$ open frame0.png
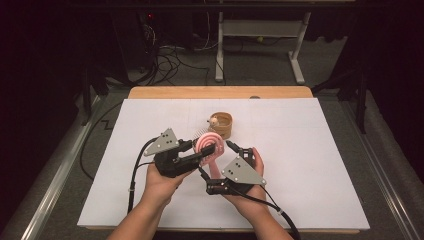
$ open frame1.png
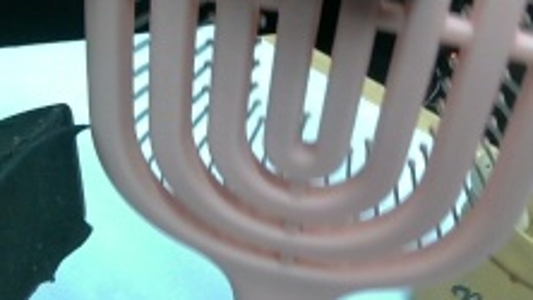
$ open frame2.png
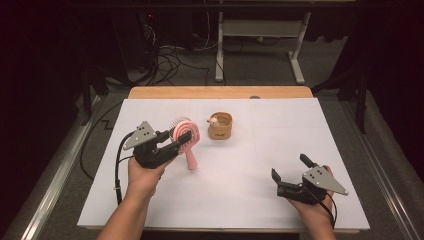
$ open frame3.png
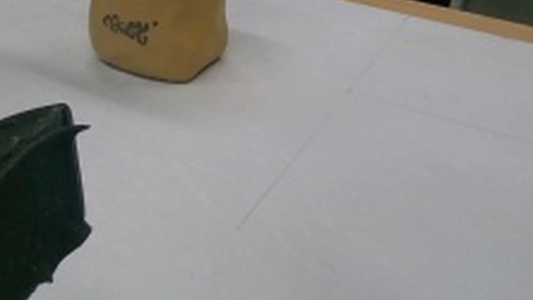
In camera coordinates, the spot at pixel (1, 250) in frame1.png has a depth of 3 inches.
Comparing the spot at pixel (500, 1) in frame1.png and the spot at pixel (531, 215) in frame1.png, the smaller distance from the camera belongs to the spot at pixel (500, 1) in frame1.png.
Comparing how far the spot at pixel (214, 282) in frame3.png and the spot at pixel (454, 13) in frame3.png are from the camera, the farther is the spot at pixel (454, 13) in frame3.png.
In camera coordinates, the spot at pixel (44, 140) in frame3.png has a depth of 3 inches.
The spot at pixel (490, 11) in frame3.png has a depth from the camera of 62 inches.
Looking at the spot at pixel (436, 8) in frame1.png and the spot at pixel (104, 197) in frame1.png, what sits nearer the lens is the spot at pixel (436, 8) in frame1.png.
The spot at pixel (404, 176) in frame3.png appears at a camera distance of 10 inches.
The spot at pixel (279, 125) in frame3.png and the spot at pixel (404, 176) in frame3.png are 3 inches apart.
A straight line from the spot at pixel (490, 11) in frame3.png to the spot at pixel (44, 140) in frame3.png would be 68 inches long.
